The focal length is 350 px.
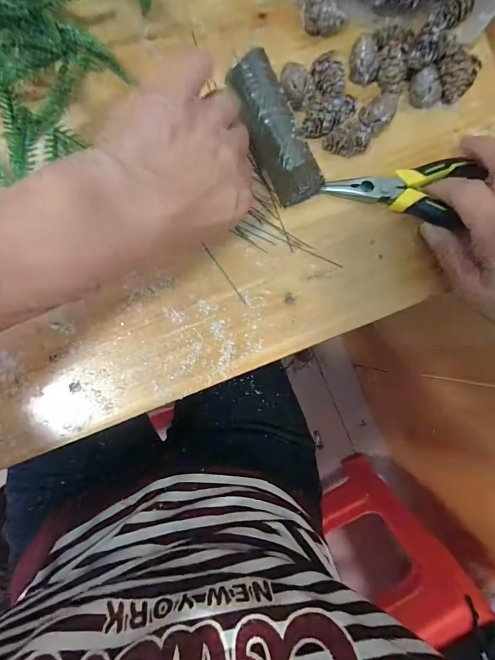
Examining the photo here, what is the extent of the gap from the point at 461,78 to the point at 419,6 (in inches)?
2.69

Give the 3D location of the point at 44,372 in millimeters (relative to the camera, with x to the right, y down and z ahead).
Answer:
(-145, 30, 249)

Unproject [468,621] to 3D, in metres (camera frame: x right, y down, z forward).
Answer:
(0.341, 0.449, 0.537)

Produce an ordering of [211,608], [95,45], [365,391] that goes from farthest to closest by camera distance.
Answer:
1. [365,391]
2. [95,45]
3. [211,608]

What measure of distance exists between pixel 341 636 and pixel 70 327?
10.37 inches

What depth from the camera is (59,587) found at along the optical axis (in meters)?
0.261

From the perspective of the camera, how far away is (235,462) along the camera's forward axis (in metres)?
0.419

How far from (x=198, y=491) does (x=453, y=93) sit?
0.404 m

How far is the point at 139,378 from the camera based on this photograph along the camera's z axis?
0.256m

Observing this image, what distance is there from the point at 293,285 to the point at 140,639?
0.244 meters

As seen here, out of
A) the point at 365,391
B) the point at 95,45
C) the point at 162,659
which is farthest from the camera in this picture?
the point at 365,391

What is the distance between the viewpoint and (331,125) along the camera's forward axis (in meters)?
0.267

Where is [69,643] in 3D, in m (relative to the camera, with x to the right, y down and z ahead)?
(-0.095, 0.167, 0.185)

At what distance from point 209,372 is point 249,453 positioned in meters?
0.206

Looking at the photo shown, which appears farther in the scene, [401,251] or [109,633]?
[401,251]

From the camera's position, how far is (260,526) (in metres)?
0.317

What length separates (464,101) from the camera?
0.985 feet

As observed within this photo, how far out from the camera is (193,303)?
262mm

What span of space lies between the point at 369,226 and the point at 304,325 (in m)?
0.097

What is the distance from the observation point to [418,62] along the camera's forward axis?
0.861 ft

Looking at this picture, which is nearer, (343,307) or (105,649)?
(105,649)

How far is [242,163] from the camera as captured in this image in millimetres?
202

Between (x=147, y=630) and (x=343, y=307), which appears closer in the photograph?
(x=147, y=630)
